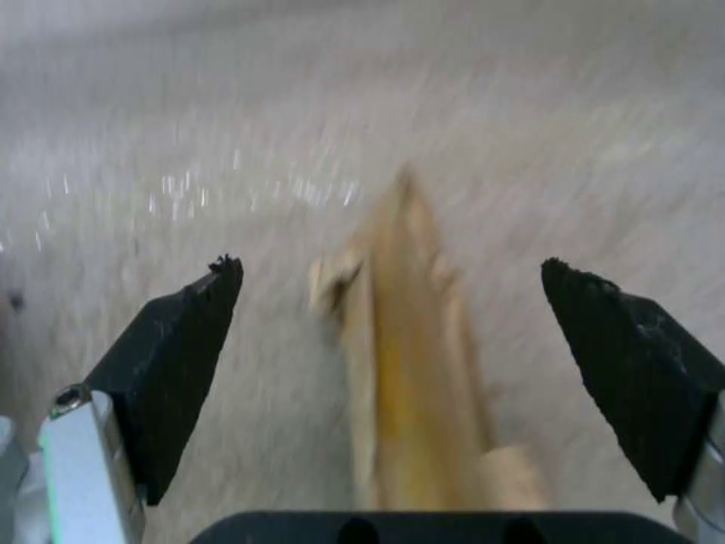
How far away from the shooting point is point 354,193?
0.723 feet

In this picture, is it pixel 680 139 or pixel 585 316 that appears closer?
pixel 585 316

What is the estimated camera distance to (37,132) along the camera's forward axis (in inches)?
10.72

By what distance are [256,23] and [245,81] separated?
61mm

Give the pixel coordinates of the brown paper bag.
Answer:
(407, 354)

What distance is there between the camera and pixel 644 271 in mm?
182

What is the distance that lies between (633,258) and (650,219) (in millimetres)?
24

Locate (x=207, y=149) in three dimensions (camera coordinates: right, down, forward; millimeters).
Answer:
(-106, -63, 248)

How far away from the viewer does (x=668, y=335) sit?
0.266 feet

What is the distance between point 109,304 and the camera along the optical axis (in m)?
0.201

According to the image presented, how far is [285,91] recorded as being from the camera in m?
0.268

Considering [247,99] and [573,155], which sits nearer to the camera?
[573,155]

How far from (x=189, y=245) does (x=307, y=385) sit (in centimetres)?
10.0

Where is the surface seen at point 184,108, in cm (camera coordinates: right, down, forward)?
(-13.3, -9.2, 27.0)

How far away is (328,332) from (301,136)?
11.4 cm

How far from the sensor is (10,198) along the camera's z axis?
243 mm

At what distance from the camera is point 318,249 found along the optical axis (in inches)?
8.05
